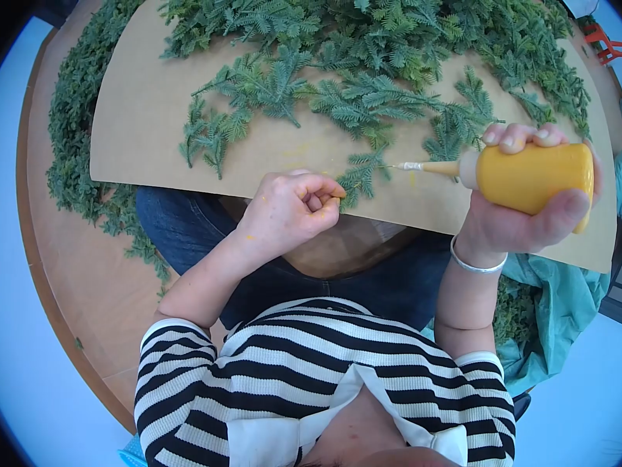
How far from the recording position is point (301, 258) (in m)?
0.528

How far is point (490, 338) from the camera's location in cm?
23.0

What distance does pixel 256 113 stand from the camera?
255 mm

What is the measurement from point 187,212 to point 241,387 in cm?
28.6

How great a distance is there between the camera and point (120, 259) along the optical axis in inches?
20.39

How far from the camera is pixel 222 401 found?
5.79 inches

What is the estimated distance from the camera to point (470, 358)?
0.673 feet

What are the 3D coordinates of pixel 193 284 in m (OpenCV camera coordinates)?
(-0.137, 0.058, 0.249)

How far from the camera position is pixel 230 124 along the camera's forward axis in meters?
0.241

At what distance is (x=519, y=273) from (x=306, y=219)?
618 mm

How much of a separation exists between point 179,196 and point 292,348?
29.4 centimetres

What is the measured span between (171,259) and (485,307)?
1.535 ft

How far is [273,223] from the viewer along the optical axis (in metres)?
0.209

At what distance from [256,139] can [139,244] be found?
17.65 inches

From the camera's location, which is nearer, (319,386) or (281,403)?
(281,403)

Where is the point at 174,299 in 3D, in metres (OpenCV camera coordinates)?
(-0.175, 0.083, 0.261)

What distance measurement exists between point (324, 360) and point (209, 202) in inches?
12.38

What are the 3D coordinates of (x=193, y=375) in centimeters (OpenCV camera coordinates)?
(-10.1, 11.8, 15.8)

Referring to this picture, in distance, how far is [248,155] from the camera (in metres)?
0.270
